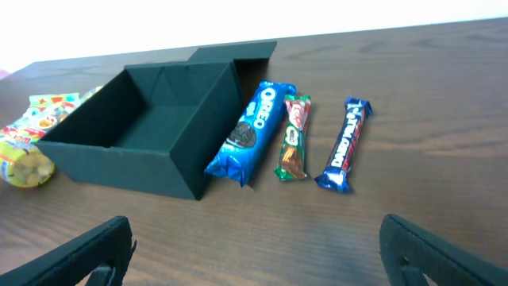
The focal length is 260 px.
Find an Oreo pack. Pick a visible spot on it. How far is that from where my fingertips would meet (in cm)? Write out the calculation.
Where the fingertips would meet: pixel (251, 236), depth ≈ 9.5 cm
Oreo pack: pixel (232, 165), depth ≈ 27.4 cm
Ahead = object depth − fingertip depth = 27.4 − 9.5 = 17.9 cm
Right of the fingertips ≈ -2.0 cm
Down from the fingertips ≈ -1.0 cm
Straight-line distance = √(ahead² + right² + down²) = √(17.9² + (-2.0)² + (-1.0)²) = 18.0 cm
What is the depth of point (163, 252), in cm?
25.5
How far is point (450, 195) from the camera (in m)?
0.238
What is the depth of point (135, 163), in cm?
27.3
